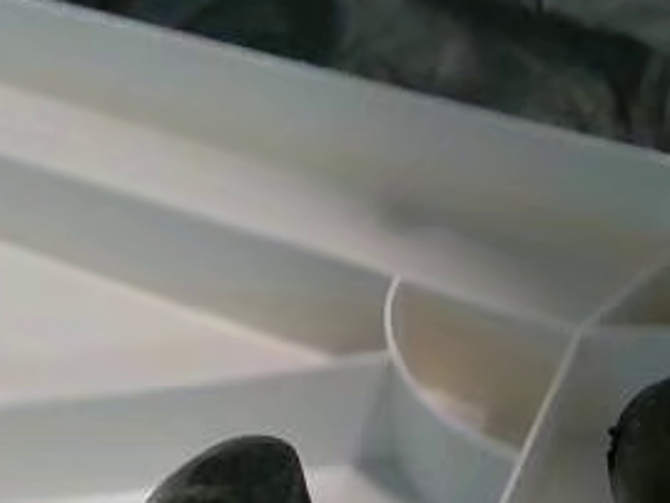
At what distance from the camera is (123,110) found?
227mm

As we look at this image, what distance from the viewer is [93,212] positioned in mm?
210

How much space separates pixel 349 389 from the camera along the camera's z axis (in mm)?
165

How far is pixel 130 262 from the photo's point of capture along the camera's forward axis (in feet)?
0.67

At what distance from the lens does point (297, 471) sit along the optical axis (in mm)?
96

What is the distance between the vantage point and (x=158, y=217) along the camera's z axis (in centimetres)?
20.7

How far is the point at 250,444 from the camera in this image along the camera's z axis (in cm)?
9.3

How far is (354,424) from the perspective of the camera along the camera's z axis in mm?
164
